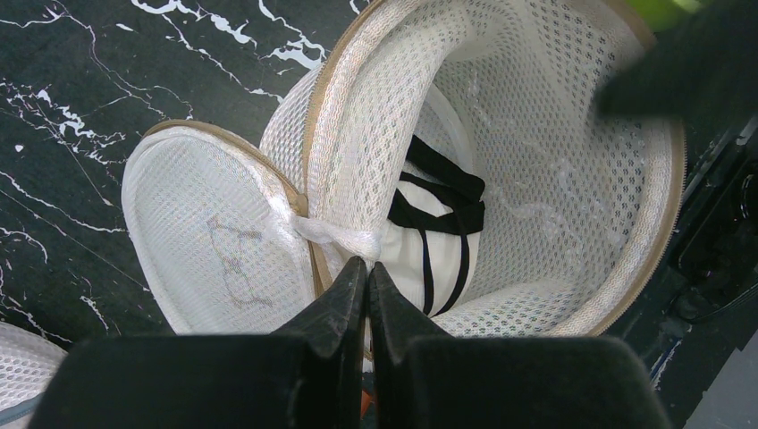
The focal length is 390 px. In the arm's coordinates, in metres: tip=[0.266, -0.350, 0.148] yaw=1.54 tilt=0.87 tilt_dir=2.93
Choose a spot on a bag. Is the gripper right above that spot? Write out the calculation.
Bag: at (477, 71)
Where the gripper would land: (332, 240)
Gap right in the image ≈ 0.074 m
Gap up in the image ≈ 0.099 m
Image right, in the arm's axes = (cos(yaw), sin(yaw)) = (cos(1.54), sin(1.54)) = (0.031, 1.000)
Image up, in the arm's axes = (-sin(yaw), cos(yaw)) = (-1.000, 0.031)
Move = gap right × image right + gap up × image up = 0.074 × (0.031, 1.000) + 0.099 × (-1.000, 0.031) = (-0.097, 0.077) m
Goal = tip + move = (0.266, -0.350) + (-0.097, 0.077) = (0.169, -0.273) m
Length of the move = √((-0.097)² + 0.077²) = 0.124 m
Lined up (within 0.02 m)? 0.124 ≥ 0.02, so no
